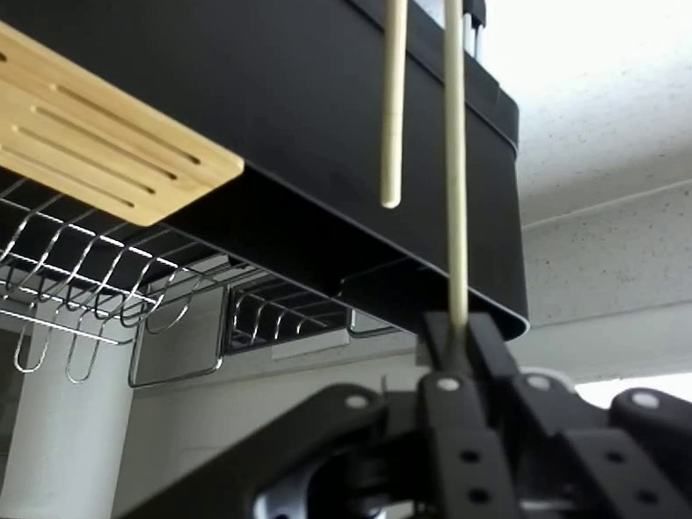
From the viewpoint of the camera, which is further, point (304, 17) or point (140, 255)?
point (140, 255)

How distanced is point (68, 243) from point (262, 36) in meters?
0.349

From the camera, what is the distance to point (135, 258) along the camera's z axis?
530 millimetres

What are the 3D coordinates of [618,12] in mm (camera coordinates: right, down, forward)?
(159, -144, 386)

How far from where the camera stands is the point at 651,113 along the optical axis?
0.469 meters

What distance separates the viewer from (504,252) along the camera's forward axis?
315 mm

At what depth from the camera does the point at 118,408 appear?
0.710 metres

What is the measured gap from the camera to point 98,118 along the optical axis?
0.180 metres

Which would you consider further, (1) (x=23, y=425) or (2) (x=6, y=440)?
(2) (x=6, y=440)

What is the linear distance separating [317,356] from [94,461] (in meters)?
0.274

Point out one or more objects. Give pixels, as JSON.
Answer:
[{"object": "stirrer", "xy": [455, 164]}]

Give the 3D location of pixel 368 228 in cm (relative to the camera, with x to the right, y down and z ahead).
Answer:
(0.8, -1.1, 23.7)

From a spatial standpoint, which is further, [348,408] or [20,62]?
[20,62]

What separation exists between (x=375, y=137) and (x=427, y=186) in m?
0.035

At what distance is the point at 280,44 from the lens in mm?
231

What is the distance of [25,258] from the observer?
0.531 m

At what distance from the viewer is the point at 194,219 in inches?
9.83

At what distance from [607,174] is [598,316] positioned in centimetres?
12.0
